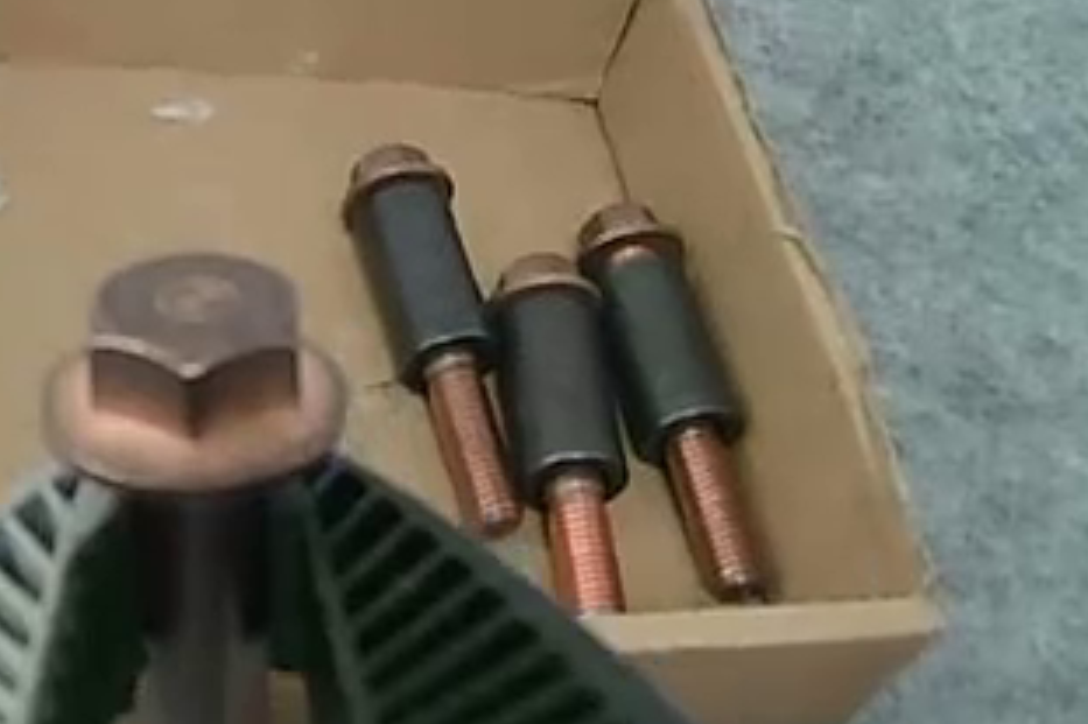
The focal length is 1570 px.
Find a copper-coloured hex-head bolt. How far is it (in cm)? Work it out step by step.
Position in the image: (676, 393)
Endpoints: (628, 424), (733, 384)
Span in the image = sqrt((733 - 628)^2 + (424 - 384)^2) = 112 px
Real span ≈ 1.9 cm
Distance = focal length * real span / span in the image = 1570 * 1.9 / 112 = 26.6 cm
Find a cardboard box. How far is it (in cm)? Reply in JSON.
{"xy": [544, 50], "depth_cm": 32.3}
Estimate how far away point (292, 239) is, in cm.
29.2
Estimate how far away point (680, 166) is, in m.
0.293
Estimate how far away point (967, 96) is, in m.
0.358
